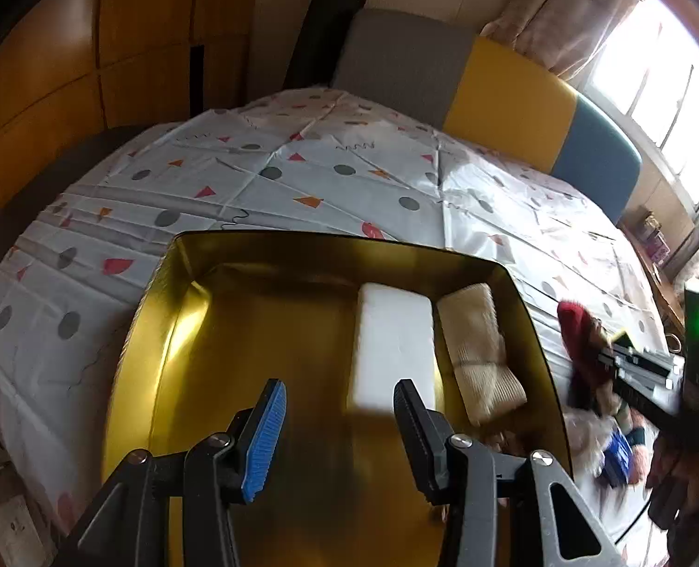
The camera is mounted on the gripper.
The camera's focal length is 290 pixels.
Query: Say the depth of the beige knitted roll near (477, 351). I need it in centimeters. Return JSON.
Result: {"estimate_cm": 19.3}
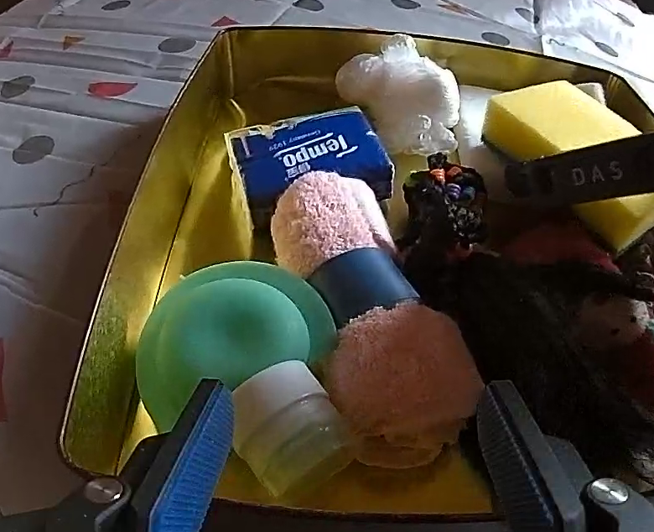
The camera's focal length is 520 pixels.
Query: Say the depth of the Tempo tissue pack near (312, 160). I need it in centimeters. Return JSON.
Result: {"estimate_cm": 23.7}
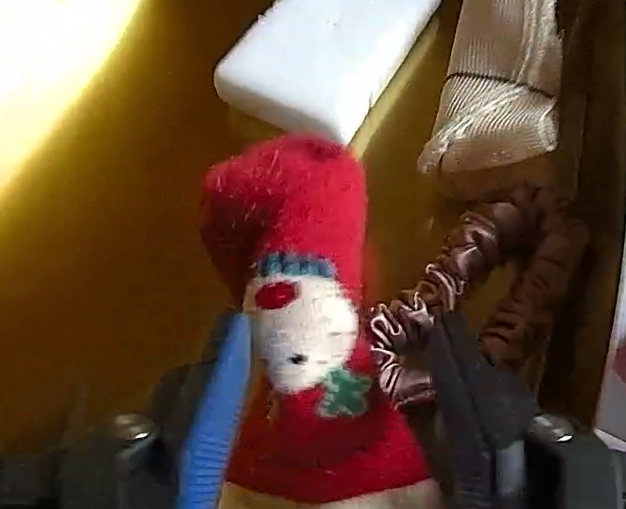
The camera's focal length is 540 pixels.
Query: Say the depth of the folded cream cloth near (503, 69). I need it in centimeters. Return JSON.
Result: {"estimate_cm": 17.2}
